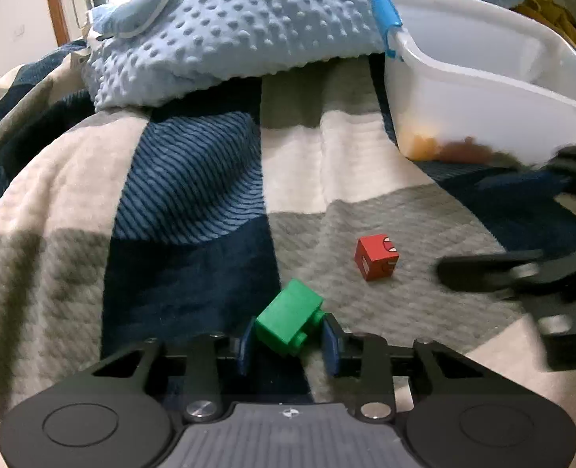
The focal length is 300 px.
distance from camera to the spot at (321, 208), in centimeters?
23.0
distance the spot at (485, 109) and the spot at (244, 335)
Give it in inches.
9.9
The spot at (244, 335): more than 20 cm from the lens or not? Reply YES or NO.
NO
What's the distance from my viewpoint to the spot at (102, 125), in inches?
9.3
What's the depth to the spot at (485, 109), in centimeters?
19.4
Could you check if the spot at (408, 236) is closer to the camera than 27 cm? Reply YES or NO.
YES
